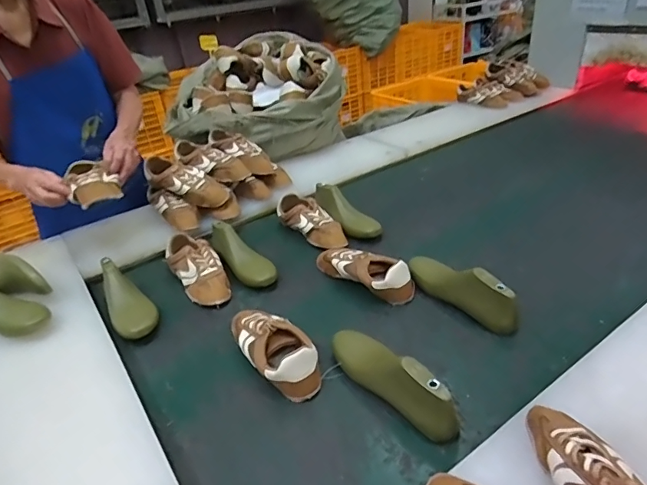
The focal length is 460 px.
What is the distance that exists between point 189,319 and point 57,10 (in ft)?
2.655

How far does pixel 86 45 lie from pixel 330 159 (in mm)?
774

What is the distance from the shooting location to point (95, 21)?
3.860 ft

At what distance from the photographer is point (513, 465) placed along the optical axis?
1.862 feet

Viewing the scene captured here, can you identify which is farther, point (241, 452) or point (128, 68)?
point (128, 68)

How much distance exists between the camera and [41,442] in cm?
63.0

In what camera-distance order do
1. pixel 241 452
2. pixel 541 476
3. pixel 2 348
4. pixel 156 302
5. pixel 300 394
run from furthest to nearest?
pixel 156 302 > pixel 2 348 > pixel 300 394 > pixel 241 452 > pixel 541 476

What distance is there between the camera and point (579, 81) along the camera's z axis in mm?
2142

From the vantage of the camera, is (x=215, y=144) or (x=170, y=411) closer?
(x=170, y=411)

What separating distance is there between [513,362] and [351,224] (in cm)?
52.0

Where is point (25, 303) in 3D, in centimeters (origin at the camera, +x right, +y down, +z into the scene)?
(-57.7, 11.8, 90.0)

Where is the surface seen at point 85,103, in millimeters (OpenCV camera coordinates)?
(-594, -346, 1162)

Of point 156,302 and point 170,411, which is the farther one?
point 156,302

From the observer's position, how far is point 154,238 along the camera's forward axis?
1.213 meters

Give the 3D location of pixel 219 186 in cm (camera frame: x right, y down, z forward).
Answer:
(-27.4, -14.8, 121.4)

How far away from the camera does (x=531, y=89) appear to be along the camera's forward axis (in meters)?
1.932

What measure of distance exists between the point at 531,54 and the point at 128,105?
79.78 inches

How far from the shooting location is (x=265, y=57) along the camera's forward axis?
167.3 cm

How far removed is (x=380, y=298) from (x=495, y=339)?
231 millimetres

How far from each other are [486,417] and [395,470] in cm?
16.0

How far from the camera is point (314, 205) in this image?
3.818 feet

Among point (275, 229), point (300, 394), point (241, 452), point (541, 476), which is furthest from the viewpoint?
point (275, 229)

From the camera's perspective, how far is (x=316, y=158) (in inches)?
62.41
